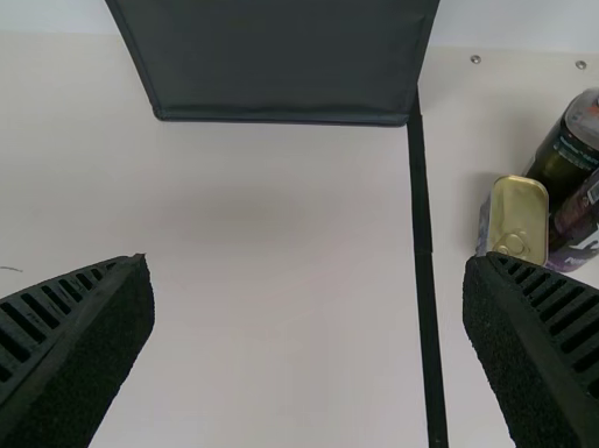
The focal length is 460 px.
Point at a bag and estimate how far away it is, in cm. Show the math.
Position in the image: (297, 40)
Edge pixels: (126, 41), (427, 41)
Size in the image = 427 − 126 = 301 px
True size ≈ 28.1 cm
Distance = focal length × true size / size in the image = 460 × 28.1 / 301 = 42.9 cm
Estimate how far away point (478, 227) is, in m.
0.487
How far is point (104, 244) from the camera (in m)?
0.458
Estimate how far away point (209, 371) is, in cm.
41.2
